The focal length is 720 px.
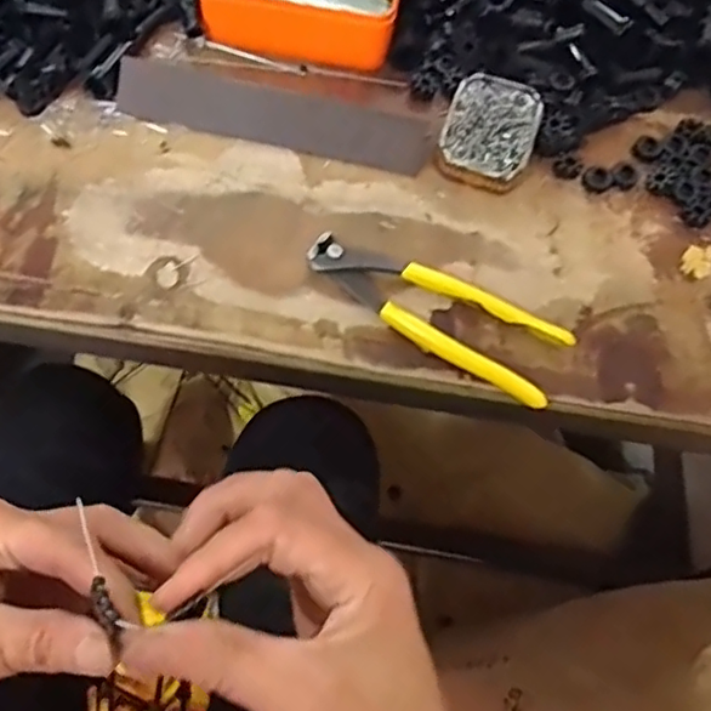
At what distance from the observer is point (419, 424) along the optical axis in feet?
3.694

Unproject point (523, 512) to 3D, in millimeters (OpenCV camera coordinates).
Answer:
(241, 225, 1080)

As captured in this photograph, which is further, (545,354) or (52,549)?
(545,354)

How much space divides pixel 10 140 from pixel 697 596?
0.683m

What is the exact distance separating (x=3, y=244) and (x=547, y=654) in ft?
2.128

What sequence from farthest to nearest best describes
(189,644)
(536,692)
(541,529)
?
(541,529) > (536,692) > (189,644)

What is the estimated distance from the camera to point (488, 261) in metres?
0.475

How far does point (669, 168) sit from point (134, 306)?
375mm

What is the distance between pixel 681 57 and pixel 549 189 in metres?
0.159

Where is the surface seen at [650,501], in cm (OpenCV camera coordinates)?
(39.5, 19.3, 101.2)

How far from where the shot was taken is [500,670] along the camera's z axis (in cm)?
79.6

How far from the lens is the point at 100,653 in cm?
25.9

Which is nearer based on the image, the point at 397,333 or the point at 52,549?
the point at 52,549

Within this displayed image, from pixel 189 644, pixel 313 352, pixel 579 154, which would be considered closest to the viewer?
pixel 189 644

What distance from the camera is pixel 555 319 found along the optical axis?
459 mm

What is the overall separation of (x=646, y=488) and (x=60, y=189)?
2.853 feet

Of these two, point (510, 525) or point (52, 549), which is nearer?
point (52, 549)

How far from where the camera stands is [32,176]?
1.505 feet

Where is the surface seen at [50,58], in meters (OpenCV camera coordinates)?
(-0.218, -0.212, 0.483)

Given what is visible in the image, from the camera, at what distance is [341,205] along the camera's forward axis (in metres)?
0.479

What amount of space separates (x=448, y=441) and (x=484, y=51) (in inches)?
27.55

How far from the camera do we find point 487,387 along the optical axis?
43.9cm

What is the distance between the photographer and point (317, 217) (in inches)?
18.56
